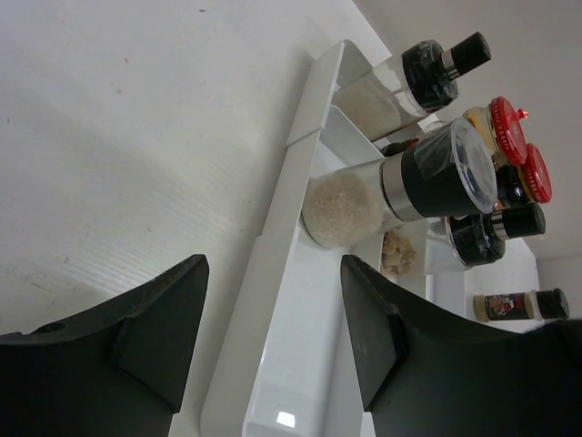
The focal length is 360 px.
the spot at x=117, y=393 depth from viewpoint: 74 mm
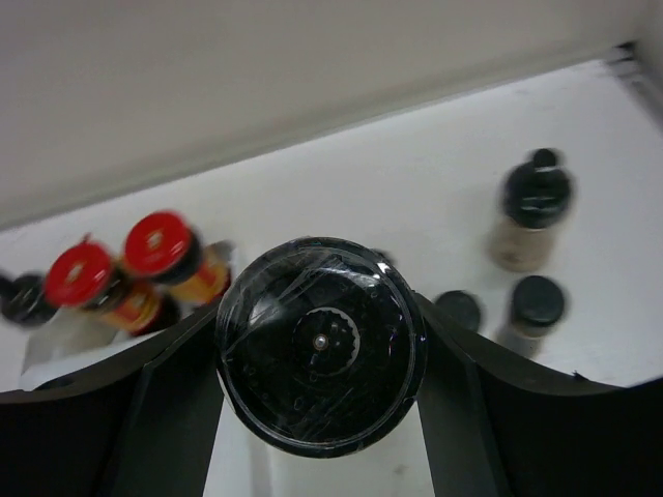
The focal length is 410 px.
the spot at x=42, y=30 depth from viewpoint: 415 mm
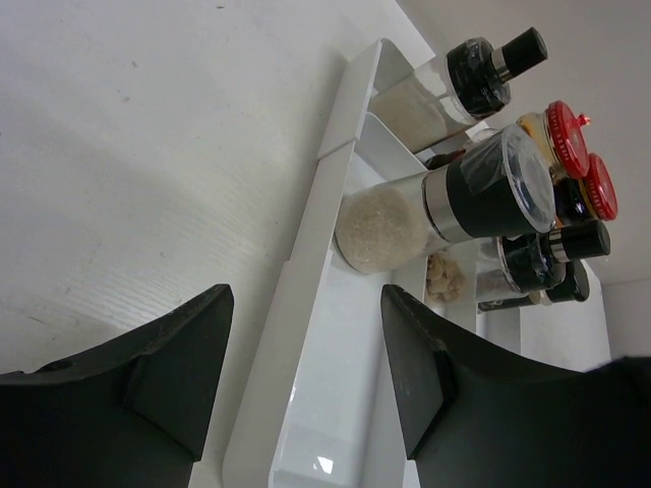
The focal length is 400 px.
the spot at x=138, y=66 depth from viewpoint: 222 mm
